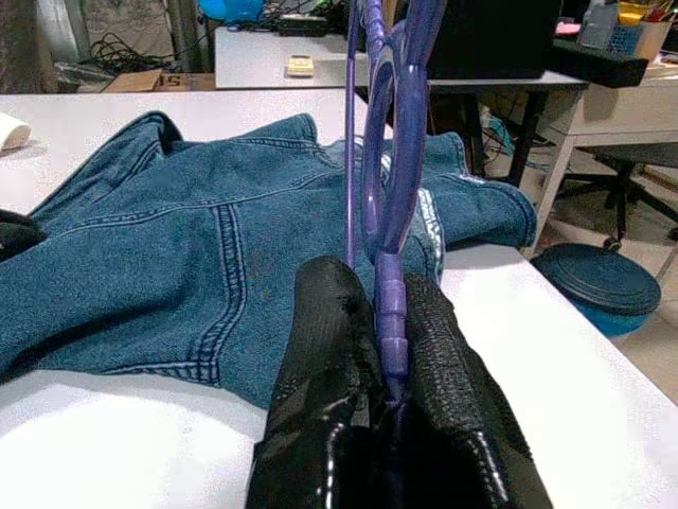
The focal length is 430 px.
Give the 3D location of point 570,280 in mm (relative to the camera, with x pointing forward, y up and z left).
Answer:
(900, -64, -489)

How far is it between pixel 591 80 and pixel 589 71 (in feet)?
0.053

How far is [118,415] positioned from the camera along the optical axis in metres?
0.174

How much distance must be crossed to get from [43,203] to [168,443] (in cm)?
20.5

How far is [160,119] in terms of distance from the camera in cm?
34.7

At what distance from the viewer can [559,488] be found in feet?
0.534

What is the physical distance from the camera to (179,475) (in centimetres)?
15.4

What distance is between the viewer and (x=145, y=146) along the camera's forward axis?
31.6 centimetres

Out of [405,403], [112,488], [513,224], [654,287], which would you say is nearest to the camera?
[405,403]

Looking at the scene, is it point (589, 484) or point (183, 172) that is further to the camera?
point (183, 172)

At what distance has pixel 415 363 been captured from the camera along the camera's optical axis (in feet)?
0.214

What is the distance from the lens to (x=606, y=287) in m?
0.882

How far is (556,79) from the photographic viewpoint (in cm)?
80.8

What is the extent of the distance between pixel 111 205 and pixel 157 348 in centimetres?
10.2

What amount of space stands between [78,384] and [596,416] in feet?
0.750

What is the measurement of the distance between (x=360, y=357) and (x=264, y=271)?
0.173 metres

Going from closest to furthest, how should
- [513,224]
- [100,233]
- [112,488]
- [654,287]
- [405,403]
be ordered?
[405,403]
[112,488]
[100,233]
[513,224]
[654,287]

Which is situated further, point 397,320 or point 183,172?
point 183,172

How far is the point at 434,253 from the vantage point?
249 millimetres

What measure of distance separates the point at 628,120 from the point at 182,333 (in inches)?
38.56

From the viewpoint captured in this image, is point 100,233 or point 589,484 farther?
point 100,233

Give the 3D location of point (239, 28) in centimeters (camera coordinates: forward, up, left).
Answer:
(118.3, 61.4, 27.2)

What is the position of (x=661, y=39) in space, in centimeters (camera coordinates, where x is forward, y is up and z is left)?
(86.0, 42.1, -64.7)
